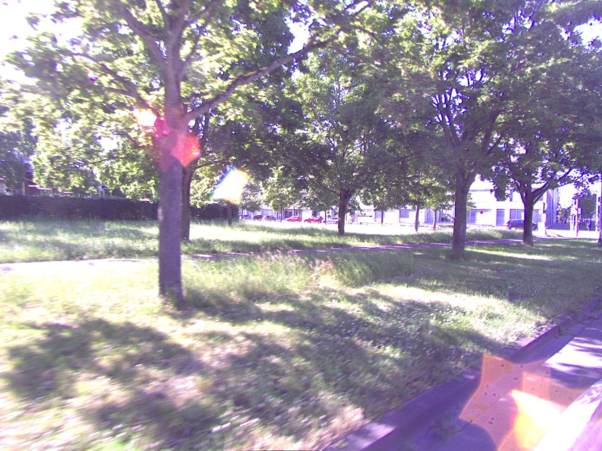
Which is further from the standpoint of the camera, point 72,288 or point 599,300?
point 599,300

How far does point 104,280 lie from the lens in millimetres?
6031

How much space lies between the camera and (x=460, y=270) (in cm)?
926

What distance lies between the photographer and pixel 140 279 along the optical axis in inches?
247

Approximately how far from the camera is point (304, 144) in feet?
52.0

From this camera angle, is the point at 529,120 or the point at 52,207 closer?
the point at 529,120

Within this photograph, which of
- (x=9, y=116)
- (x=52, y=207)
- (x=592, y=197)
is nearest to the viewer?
(x=9, y=116)

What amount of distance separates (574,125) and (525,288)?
3.50 meters

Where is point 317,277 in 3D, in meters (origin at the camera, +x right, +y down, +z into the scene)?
(0.33, 1.02, 7.60)

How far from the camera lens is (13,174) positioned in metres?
24.2

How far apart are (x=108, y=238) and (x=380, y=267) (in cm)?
928

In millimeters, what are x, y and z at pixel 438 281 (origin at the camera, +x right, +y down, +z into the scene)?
(2806, 1099, 7807)

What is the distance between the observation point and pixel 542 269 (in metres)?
9.61

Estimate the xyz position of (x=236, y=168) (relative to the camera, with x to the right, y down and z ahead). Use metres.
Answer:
(-1.97, -1.67, 11.18)

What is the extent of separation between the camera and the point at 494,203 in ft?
227

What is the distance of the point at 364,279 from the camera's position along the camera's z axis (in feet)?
24.8

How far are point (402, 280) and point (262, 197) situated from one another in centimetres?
1767

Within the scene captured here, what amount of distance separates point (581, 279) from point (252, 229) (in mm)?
19781

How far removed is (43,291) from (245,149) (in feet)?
24.8

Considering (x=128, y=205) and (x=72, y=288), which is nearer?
(x=72, y=288)

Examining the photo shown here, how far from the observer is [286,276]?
273 inches

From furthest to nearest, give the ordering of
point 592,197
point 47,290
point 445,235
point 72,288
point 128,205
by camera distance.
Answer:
1. point 592,197
2. point 128,205
3. point 445,235
4. point 72,288
5. point 47,290

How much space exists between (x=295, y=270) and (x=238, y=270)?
1.21m
